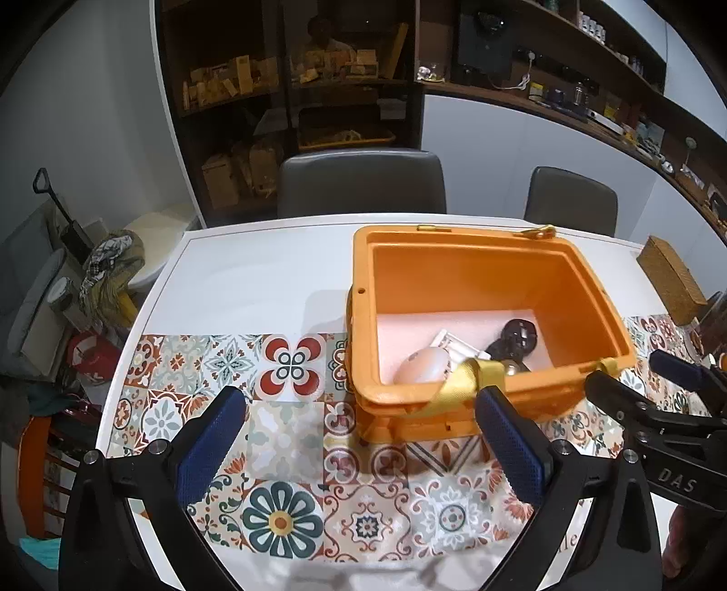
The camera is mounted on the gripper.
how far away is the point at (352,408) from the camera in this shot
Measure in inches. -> Around 12.4 in
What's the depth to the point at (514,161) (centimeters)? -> Around 82.0 cm
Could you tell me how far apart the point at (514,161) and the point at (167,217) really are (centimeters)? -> Around 158.7 cm
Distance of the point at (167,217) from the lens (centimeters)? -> Around 112.1 cm
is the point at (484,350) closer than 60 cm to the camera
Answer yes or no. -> Yes
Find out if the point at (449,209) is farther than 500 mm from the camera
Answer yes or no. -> Yes
